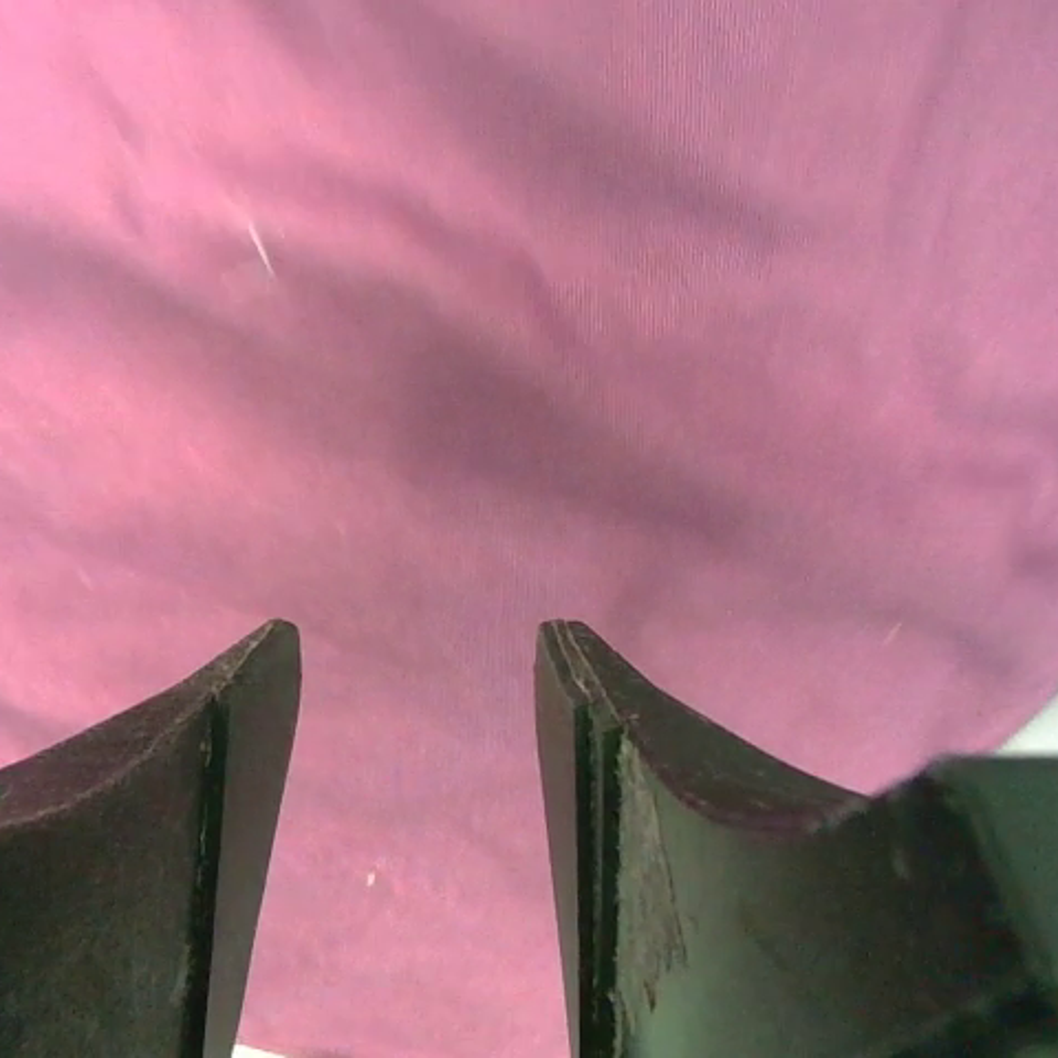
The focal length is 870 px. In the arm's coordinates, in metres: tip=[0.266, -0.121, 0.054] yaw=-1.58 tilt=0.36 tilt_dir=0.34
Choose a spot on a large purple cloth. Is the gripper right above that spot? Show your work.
Large purple cloth: pixel (721, 331)
Where the gripper would land: (447, 506)
Gap right in the picture ≈ 0.051 m
Gap up in the picture ≈ 0.041 m
Picture right, in the arm's axes = (cos(yaw), sin(yaw)) = (cos(-1.58), sin(-1.58)) = (-0.009, -1.000)
Picture up, in the arm's axes = (-sin(yaw), cos(yaw)) = (1.000, -0.009)
Move = gap right × picture right + gap up × picture up = 0.051 × (-0.009, -1.000) + 0.041 × (1.000, -0.009) = (0.041, -0.051) m
Target = tip + move = (0.266, -0.121) + (0.041, -0.051) = (0.307, -0.172) m
Length of the move = √(0.041² + (-0.051)²) = 0.065 m
Lined up (within 0.02 m)? 0.065 ≥ 0.02, so no
